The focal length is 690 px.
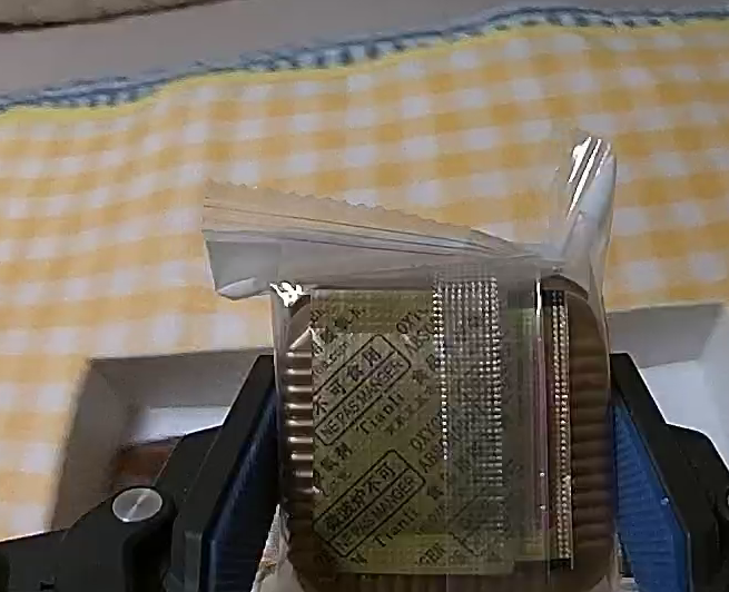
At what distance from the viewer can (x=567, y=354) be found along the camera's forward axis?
3.92 inches

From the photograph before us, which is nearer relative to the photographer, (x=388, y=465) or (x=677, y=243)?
(x=388, y=465)

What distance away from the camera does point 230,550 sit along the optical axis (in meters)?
0.080

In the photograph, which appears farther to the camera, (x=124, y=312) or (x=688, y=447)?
(x=124, y=312)

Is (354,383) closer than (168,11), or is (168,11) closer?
(354,383)

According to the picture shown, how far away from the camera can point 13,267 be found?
43.9 centimetres

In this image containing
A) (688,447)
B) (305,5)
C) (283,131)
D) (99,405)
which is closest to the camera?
(688,447)

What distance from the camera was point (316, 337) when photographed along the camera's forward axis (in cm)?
10.4

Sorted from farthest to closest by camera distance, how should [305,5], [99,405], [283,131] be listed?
1. [305,5]
2. [283,131]
3. [99,405]

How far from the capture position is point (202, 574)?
7.2cm

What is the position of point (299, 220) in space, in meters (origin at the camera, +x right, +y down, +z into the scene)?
(-0.011, -0.012, 0.112)

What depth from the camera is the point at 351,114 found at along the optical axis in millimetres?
461

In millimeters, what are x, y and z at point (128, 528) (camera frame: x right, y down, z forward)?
(-28, 28, 75)

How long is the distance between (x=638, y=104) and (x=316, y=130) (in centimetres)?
21.9

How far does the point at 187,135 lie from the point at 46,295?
0.152 meters

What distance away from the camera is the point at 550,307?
0.332ft

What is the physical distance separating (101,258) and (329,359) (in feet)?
1.209

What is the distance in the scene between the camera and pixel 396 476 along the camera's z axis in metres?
0.099

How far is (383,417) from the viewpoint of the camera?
0.100 metres

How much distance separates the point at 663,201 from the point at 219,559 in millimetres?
367

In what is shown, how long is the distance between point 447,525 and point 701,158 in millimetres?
368

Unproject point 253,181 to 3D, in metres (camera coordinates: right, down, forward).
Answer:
(-0.073, -0.073, 0.440)
